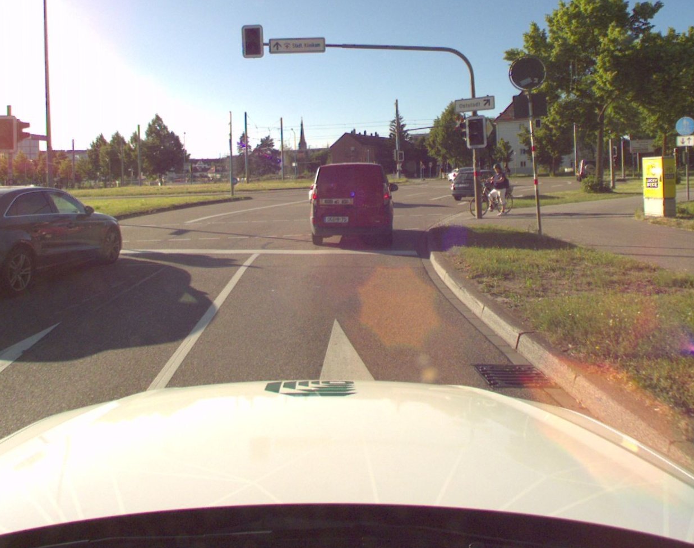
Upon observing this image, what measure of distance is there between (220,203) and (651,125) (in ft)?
81.0

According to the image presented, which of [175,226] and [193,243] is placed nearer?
[193,243]

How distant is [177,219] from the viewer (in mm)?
17759

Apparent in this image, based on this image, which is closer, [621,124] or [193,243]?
[193,243]

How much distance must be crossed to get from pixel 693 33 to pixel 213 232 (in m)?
30.5

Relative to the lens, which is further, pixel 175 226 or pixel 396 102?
pixel 396 102

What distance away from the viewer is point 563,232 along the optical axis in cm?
1202

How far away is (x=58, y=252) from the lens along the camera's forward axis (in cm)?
767

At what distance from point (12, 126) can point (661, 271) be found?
47.8 ft

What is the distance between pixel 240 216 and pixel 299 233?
602 cm

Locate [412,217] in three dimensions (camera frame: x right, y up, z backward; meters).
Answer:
(2.06, 1.86, -18.00)

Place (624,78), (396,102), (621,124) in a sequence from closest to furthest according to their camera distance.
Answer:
(624,78)
(621,124)
(396,102)

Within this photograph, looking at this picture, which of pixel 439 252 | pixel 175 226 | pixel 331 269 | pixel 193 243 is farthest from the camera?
pixel 175 226

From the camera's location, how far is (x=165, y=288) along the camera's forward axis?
7321 mm

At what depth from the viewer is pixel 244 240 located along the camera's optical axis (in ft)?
40.6

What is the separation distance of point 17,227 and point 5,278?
0.64 m

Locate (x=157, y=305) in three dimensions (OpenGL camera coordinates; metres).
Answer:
(-2.27, -0.35, -6.46)

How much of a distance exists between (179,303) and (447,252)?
4.75m

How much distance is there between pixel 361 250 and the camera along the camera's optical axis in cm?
1078

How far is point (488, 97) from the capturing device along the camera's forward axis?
16342 mm

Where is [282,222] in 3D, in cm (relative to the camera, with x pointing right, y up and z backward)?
(-211, 162, -1696)

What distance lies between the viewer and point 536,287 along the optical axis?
6.73 m

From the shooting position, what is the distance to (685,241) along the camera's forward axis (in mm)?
10131
